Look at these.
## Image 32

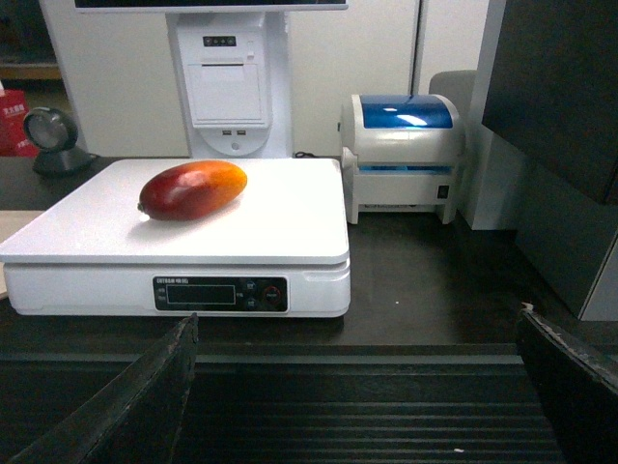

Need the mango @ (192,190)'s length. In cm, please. 12.2
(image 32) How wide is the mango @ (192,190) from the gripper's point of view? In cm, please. 5.9
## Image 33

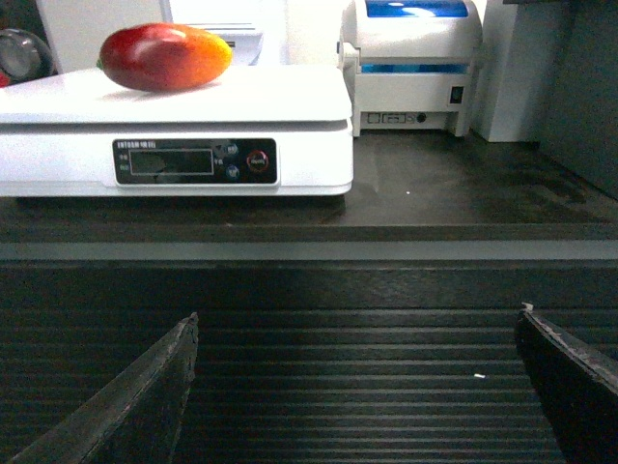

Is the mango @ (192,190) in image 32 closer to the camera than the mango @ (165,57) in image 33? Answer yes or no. no
